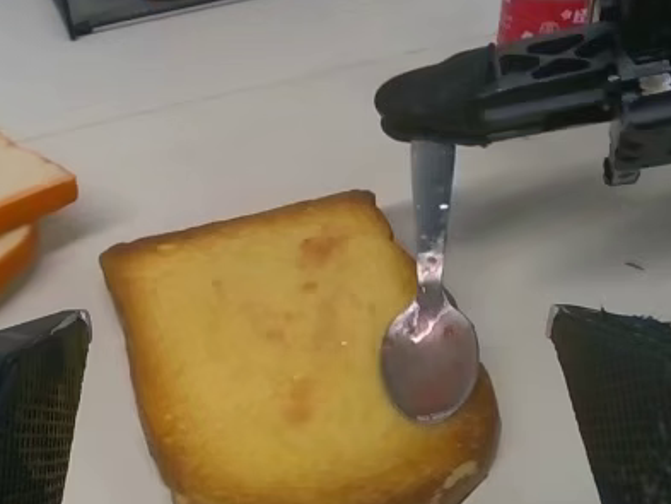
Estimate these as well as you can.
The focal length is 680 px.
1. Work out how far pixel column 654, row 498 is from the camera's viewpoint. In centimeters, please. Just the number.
7.9
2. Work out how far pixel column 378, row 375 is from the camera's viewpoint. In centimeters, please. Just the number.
20.6
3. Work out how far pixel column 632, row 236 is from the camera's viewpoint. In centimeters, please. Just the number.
28.2
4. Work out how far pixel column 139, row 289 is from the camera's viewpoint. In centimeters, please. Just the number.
23.6
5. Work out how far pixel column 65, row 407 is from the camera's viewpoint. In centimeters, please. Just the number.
8.9
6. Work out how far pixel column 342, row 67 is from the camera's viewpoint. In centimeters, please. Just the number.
42.1
